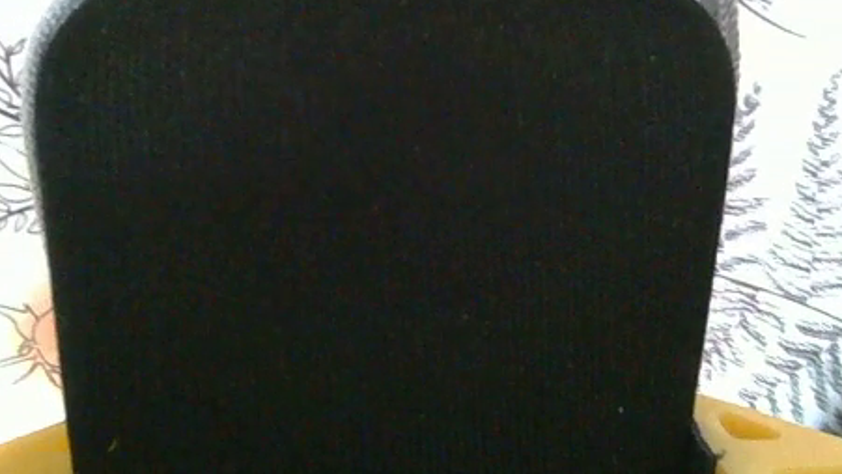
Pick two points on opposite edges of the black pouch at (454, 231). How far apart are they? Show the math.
True size ≈ 5.8 cm
Edge pixels: (43, 231), (719, 231)
Size in pixels = 719 - 43 = 676 px
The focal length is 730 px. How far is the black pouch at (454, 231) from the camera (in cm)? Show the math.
Depth = focal length · true size / size in pixels = 730 · 5.8 / 676 = 6.3 cm
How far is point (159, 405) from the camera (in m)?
0.062
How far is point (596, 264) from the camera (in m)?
0.064
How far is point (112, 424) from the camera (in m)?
0.061
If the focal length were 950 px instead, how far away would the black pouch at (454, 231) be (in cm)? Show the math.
Depth = focal length · true size / size in pixels = 950 · 5.8 / 676 = 8.2 cm
